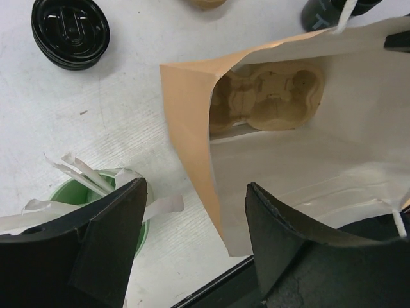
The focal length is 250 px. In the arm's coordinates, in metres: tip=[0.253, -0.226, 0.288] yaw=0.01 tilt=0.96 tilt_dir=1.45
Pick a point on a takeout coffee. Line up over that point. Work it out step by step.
Takeout coffee: pixel (71, 33)
Going straight down, the gripper lands at: (173, 176)
Gap right in the picture ≈ -0.142 m
Gap up in the picture ≈ 0.192 m
Picture right, in the arm's axes = (cos(yaw), sin(yaw)) = (cos(0.01), sin(0.01)) = (1.000, 0.010)
Picture up, in the arm's axes = (-sin(yaw), cos(yaw)) = (-0.010, 1.000)
Move = gap right × picture right + gap up × picture up = -0.142 × (1.000, 0.010) + 0.192 × (-0.010, 1.000) = (-0.144, 0.191) m
New position = tip + move = (0.253, -0.226) + (-0.144, 0.191) = (0.109, -0.035) m
Length of the move = √((-0.144)² + 0.191²) = 0.239 m
Already lined up (within 0.02 m)? 0.239 ≥ 0.02, so no
